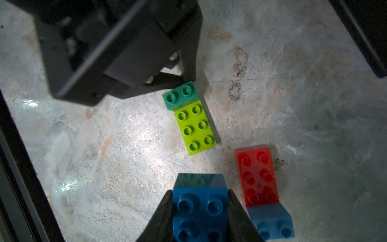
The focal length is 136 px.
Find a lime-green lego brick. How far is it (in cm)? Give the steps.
Position in the image: (196, 126)
Edge pixels: (180, 132), (207, 121)
Span in pixels = sqrt((207 - 180)^2 + (132 - 121)^2) = 29 px
Actual span: about 2.9 cm
Depth = focal length * actual span / span in pixels = 136 * 2.9 / 29 = 13.6 cm
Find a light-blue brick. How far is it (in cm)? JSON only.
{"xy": [272, 220], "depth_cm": 10.9}
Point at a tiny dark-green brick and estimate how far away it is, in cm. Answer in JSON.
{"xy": [180, 95], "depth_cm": 12.7}
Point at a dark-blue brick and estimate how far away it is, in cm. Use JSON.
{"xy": [200, 207], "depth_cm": 7.8}
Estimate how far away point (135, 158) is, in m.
0.16
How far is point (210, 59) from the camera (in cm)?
14.7
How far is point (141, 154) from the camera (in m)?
0.15
